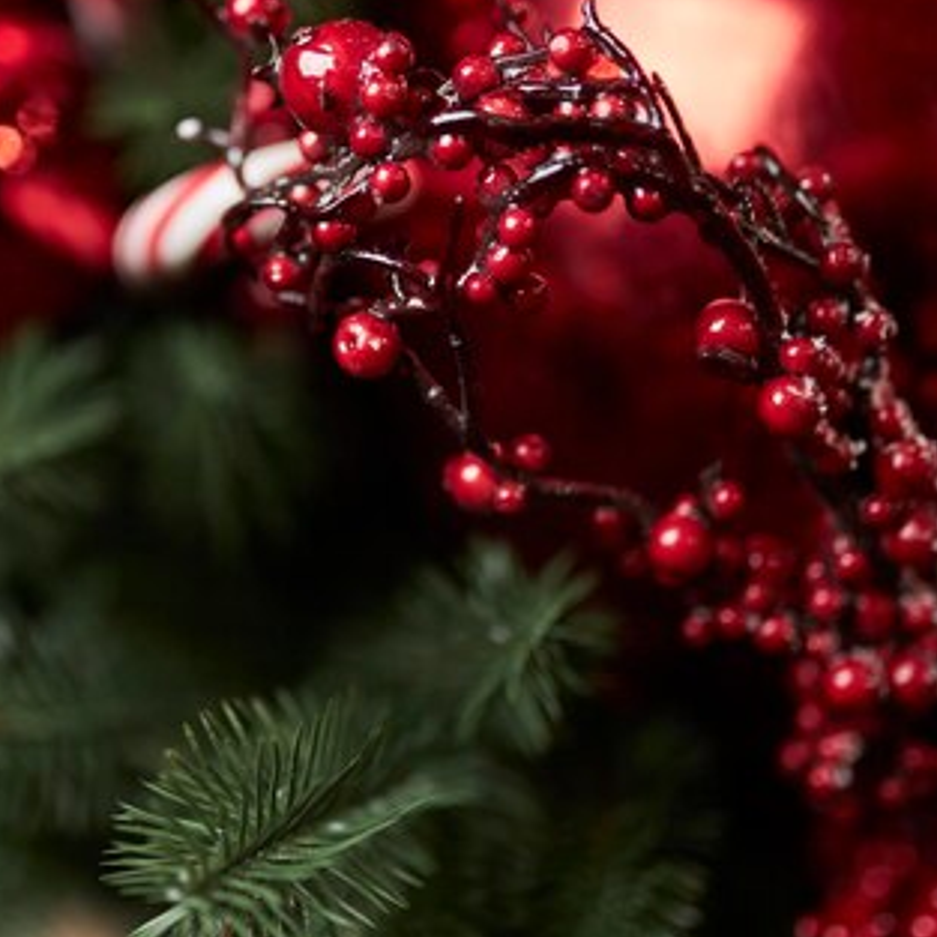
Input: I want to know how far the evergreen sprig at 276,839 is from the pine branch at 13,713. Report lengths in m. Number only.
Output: 0.121
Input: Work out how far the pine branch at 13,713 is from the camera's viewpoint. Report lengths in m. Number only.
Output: 0.637
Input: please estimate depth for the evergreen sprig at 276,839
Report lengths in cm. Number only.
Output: 53.4
